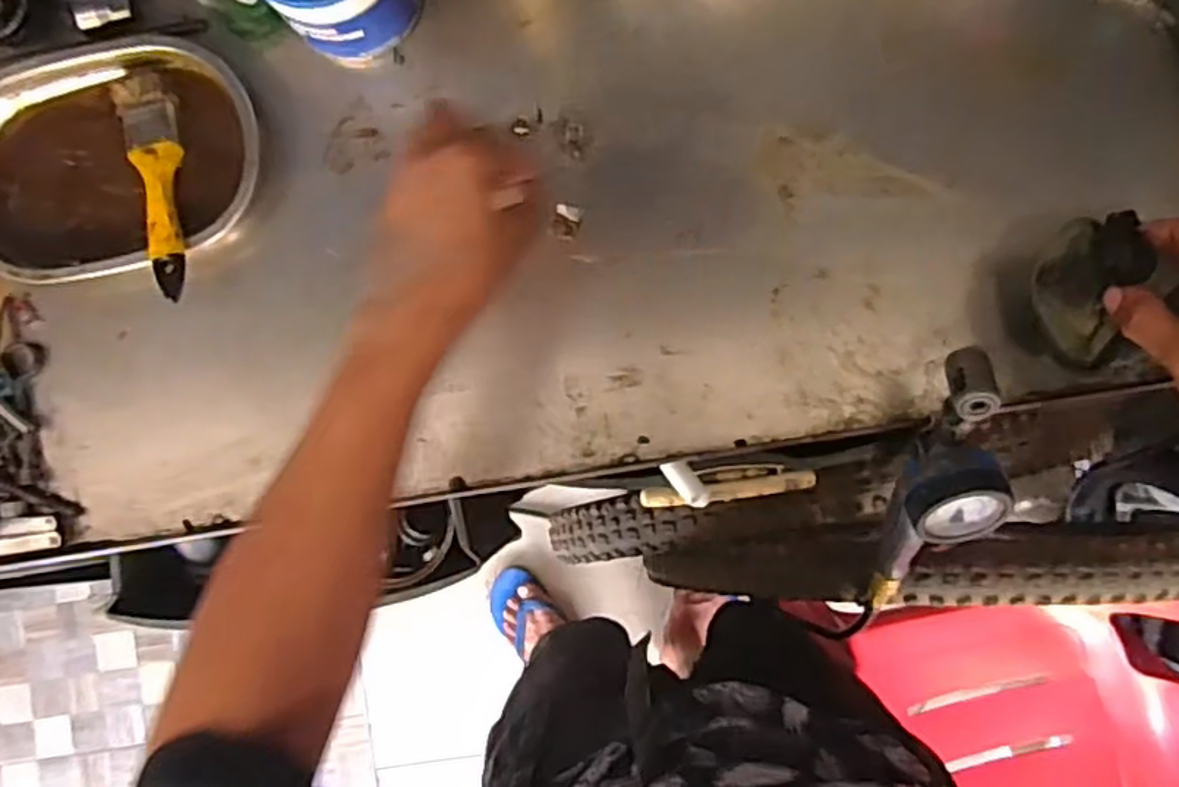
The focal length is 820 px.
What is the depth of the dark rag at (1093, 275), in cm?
48.5
